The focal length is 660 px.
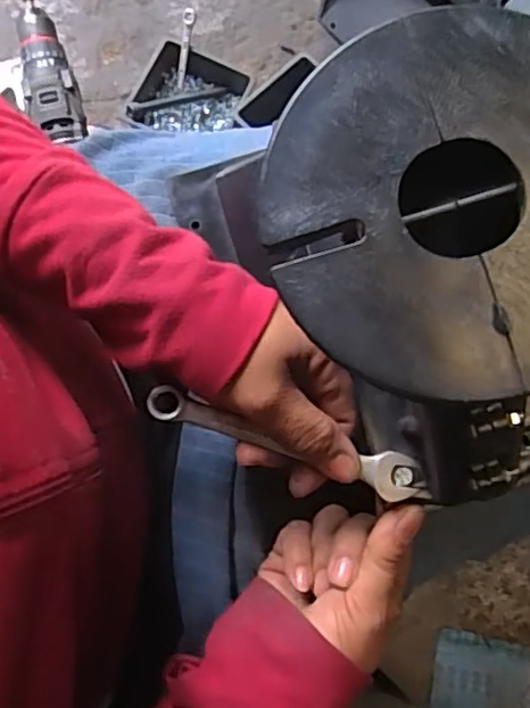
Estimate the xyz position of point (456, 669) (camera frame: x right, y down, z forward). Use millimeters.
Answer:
(223, 364, 771)

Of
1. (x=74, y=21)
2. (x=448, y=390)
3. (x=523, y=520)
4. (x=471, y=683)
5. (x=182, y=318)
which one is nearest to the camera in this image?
(x=448, y=390)

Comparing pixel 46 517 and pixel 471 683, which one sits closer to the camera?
pixel 46 517

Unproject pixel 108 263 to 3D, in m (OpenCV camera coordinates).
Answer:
(-0.067, -0.040, 0.286)

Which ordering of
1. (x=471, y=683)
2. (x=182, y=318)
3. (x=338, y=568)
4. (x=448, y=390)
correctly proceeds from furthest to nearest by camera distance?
(x=471, y=683)
(x=338, y=568)
(x=182, y=318)
(x=448, y=390)

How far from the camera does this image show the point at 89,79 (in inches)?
36.73

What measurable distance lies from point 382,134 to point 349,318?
5.6 centimetres

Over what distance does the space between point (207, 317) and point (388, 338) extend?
112mm

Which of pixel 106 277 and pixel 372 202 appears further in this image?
pixel 106 277

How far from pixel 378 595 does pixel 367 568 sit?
0.044ft

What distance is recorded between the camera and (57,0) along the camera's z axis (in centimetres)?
97.3

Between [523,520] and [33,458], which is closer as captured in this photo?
[33,458]

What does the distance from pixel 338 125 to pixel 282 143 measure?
0.057 feet

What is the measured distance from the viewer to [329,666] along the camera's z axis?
0.311 metres

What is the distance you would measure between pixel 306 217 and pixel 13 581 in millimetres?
151

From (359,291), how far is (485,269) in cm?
3.6

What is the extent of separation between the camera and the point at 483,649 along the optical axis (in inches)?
30.54

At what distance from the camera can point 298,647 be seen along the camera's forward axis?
1.038 feet

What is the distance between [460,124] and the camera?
19.0cm

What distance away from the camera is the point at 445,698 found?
0.765m

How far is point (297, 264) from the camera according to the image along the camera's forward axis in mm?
193

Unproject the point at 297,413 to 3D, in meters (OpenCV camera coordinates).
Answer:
(0.015, 0.026, 0.295)

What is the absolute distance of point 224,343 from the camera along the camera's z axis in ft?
0.931
